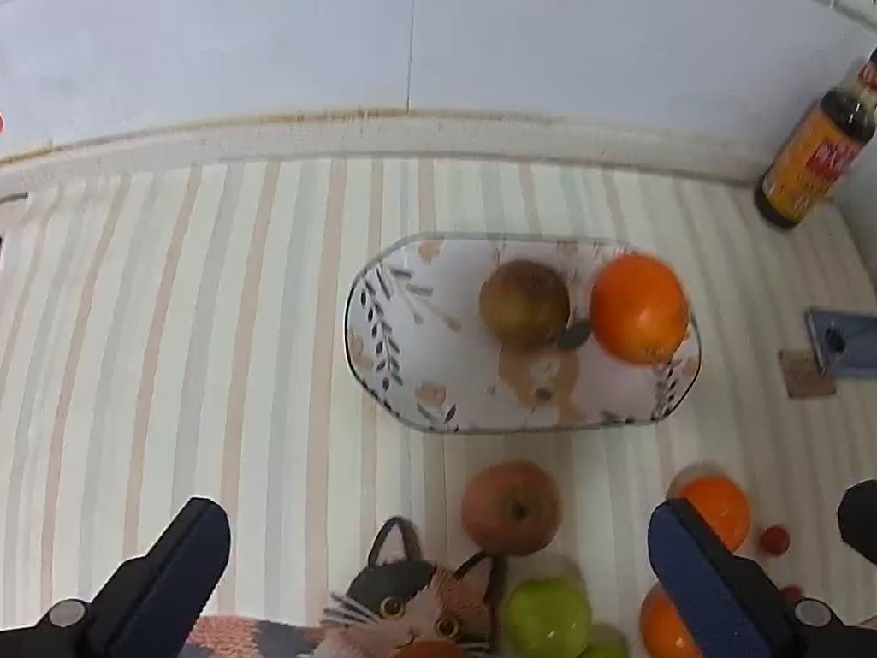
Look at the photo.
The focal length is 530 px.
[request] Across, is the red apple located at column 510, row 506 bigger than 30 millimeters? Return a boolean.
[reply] true
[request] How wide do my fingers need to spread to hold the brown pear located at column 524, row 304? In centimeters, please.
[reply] 6.5 centimeters
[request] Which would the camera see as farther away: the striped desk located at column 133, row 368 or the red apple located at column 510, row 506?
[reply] the striped desk
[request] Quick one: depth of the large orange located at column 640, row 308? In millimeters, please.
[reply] 341 millimeters
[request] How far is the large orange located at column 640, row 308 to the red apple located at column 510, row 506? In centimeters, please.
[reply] 16.1 centimeters
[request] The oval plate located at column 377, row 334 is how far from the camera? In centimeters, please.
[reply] 38.6 centimeters
